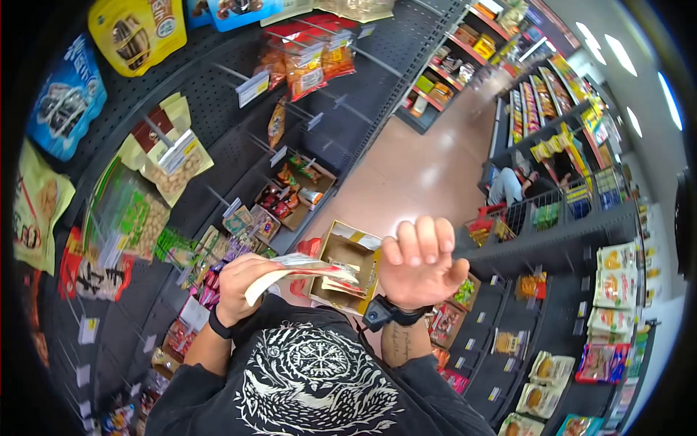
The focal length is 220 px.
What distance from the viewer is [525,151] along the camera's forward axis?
1662mm

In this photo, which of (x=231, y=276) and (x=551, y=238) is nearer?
(x=231, y=276)

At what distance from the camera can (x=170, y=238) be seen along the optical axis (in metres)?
0.45

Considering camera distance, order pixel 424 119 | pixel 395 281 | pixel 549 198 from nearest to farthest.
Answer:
pixel 395 281 < pixel 549 198 < pixel 424 119

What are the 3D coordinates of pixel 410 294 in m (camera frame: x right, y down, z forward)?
(0.070, 0.085, 0.255)

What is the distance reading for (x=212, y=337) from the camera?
29.1 cm

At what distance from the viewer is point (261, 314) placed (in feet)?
1.46

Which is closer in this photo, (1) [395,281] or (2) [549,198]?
(1) [395,281]

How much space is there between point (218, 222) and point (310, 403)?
834 millimetres

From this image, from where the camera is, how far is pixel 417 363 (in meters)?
0.33

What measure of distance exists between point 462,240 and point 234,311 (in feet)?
6.30

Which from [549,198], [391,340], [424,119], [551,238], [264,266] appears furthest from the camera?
[424,119]

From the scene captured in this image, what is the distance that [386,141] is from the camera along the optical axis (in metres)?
1.77

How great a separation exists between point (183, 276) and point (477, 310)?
1.72 m

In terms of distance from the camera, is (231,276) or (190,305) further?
(190,305)

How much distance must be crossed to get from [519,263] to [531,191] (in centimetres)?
69.5

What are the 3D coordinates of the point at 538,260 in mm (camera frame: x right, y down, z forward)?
(1005, 198, 889)

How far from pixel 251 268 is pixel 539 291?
4.555 ft

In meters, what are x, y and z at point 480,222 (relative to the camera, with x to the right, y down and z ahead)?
(1.171, -0.018, 1.820)

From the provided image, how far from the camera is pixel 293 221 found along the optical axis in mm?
1328

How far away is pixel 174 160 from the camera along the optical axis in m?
0.22

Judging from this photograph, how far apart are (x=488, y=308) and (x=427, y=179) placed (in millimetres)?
1419

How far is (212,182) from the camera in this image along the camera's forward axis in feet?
2.15
